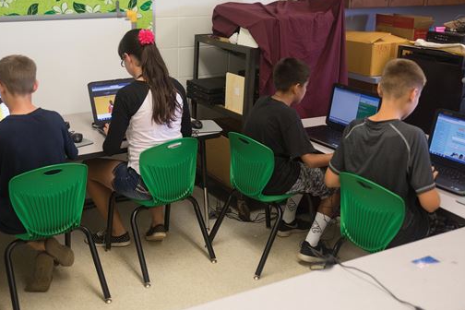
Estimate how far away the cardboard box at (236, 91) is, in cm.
382.2
